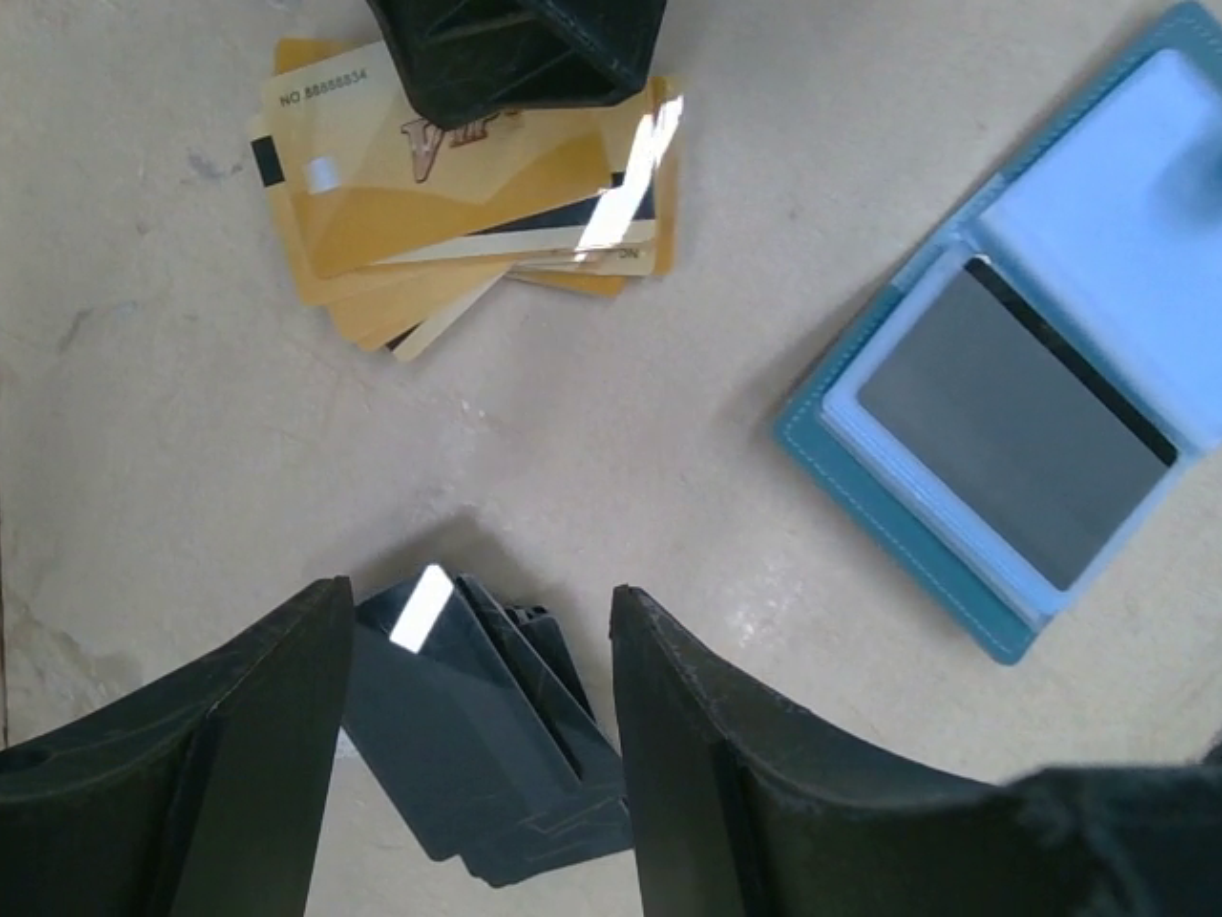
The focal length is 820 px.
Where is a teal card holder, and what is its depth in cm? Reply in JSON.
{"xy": [1085, 333], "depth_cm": 22.8}
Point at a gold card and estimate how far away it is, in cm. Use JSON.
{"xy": [400, 186], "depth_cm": 22.1}
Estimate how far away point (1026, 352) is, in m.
0.227
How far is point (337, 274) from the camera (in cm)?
22.8
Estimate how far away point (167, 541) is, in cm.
27.8
